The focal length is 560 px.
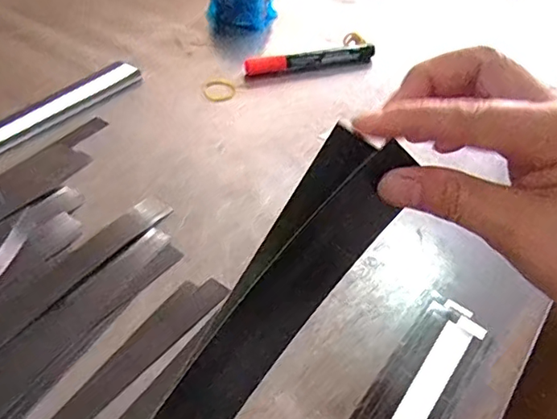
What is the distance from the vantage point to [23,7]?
61.1 cm

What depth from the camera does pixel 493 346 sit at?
0.334 meters

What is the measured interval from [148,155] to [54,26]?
238mm

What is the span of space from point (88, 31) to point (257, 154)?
254 mm

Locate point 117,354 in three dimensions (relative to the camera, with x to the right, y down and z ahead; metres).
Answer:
(-0.091, 0.081, 0.313)

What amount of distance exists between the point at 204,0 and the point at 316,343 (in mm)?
452

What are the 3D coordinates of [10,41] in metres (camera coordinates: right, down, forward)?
(-0.260, -0.162, 0.539)

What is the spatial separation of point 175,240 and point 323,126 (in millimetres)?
183

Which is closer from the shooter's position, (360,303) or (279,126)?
(360,303)

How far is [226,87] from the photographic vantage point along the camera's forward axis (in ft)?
1.689

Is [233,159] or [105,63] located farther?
[105,63]

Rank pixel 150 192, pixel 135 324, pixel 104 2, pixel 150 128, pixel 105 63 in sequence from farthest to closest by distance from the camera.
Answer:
1. pixel 104 2
2. pixel 105 63
3. pixel 150 128
4. pixel 150 192
5. pixel 135 324

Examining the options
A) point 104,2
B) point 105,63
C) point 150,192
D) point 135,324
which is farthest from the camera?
point 104,2

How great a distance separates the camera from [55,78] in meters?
0.496

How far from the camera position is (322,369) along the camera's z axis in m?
0.313

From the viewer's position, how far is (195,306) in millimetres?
337

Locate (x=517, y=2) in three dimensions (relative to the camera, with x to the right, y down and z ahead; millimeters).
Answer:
(328, -284, 762)

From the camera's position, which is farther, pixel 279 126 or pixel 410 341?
pixel 279 126

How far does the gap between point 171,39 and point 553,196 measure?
0.463 meters

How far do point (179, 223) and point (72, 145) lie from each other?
0.402 ft

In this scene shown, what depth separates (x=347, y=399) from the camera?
11.82 inches

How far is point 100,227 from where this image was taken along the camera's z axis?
379 millimetres

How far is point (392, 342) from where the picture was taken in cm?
33.1
